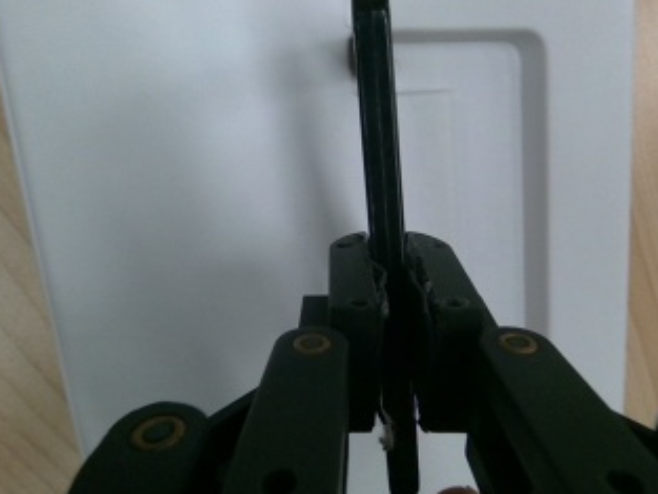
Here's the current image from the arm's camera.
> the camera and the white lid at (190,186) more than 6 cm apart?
yep
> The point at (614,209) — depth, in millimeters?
175 mm
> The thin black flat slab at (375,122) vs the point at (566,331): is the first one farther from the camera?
nope
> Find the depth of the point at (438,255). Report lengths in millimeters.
94 mm
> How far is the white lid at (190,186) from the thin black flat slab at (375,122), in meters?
0.076 m
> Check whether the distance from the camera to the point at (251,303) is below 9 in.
yep
